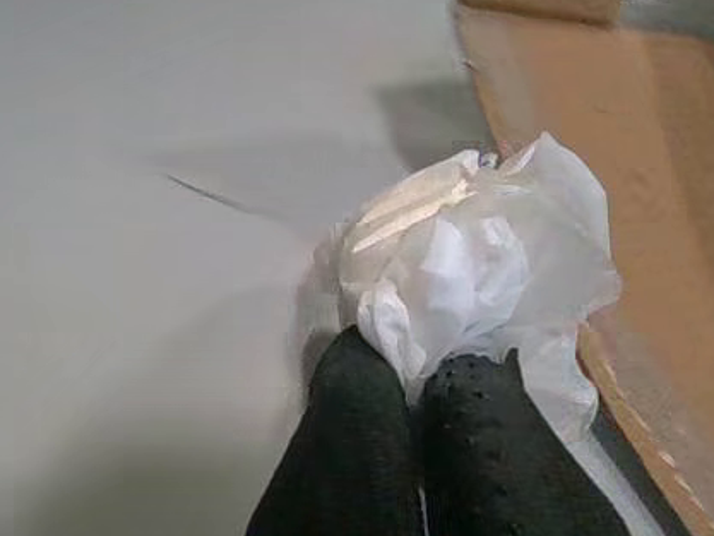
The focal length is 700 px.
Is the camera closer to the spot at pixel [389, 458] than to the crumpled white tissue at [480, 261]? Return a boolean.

true

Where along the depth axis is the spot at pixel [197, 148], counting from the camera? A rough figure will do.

about 19 centimetres

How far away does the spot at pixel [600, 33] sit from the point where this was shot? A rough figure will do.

about 18 centimetres

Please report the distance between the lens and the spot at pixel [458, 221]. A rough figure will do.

about 9 centimetres

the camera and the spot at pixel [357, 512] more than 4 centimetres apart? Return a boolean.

true

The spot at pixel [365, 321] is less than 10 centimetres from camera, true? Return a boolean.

true

